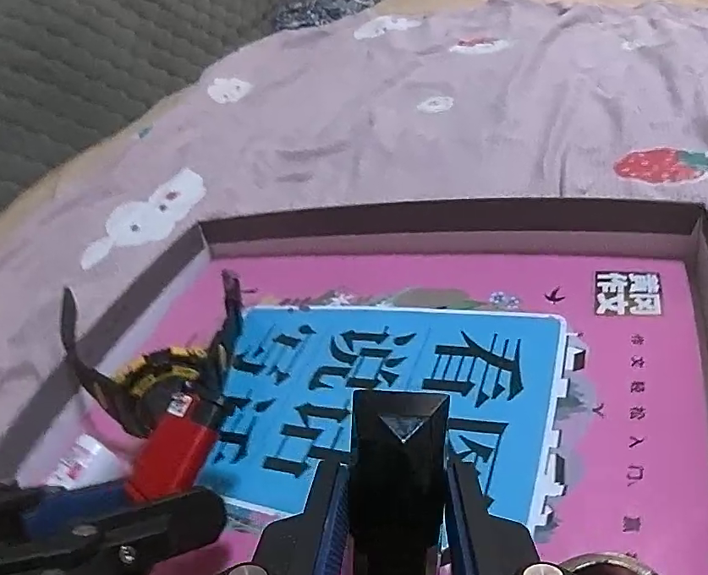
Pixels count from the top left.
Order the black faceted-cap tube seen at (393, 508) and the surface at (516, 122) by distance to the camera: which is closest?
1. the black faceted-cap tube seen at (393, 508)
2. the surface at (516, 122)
1. the black faceted-cap tube seen at (393, 508)

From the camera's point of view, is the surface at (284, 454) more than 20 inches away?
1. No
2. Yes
1. No

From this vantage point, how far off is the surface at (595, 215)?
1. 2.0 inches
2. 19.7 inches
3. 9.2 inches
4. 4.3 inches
3. 9.2 inches

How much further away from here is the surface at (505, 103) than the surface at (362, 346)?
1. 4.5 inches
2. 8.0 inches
2. 8.0 inches

